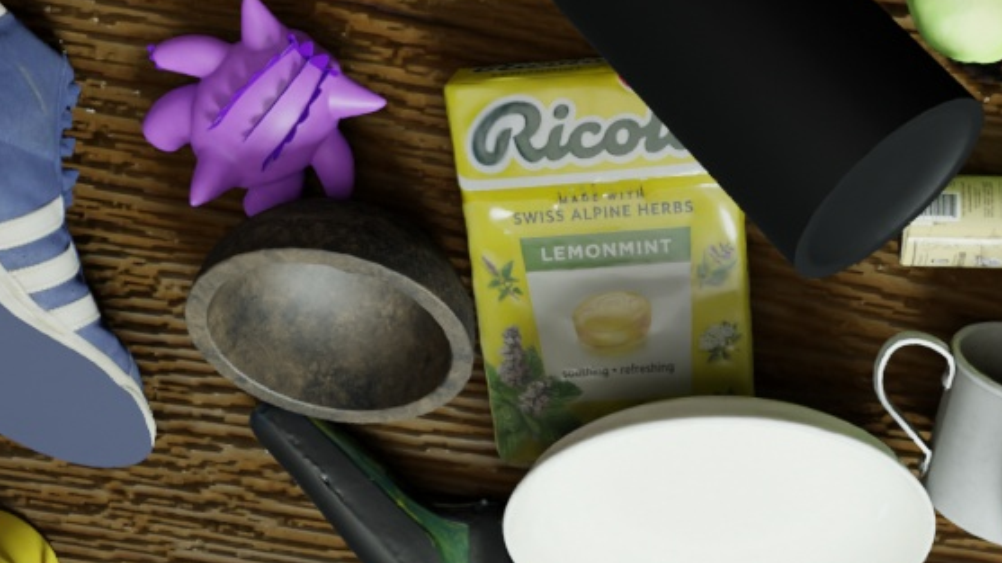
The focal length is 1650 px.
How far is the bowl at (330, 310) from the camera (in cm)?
70.6
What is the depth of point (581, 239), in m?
0.68
